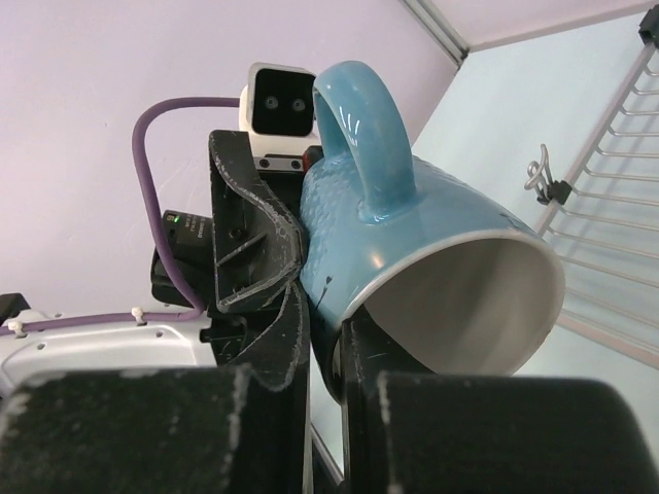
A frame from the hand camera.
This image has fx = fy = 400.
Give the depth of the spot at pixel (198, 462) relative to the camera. approx. 0.030 m
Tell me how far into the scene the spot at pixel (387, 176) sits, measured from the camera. approx. 0.113 m
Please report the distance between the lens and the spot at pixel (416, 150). approx. 0.753 m
